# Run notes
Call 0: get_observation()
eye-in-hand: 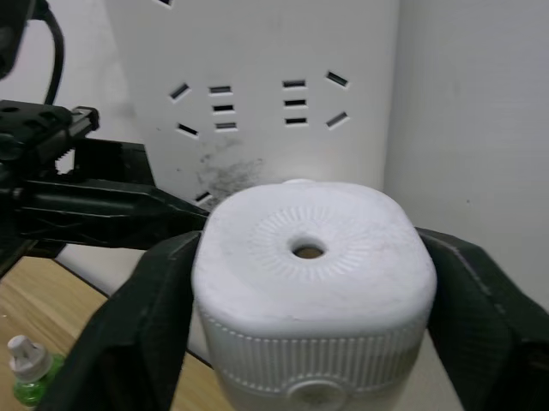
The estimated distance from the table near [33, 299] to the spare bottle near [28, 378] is fifteen centimetres.
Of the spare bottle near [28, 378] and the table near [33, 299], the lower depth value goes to the spare bottle.
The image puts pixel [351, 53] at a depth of ten centimetres.
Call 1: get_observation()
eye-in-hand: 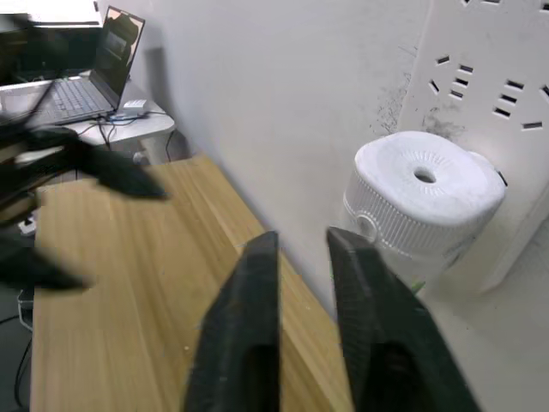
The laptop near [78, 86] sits ninety-five centimetres from the camera.
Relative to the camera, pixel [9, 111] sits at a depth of eighteen centimetres.
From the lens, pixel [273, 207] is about fifty-one centimetres away.
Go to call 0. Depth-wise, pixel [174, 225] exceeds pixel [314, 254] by three centimetres.
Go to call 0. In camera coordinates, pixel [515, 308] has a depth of six centimetres.
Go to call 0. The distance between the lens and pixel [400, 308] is seven centimetres.
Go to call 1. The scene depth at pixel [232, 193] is fifty-five centimetres.
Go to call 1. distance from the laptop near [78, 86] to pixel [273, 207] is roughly seventy-nine centimetres
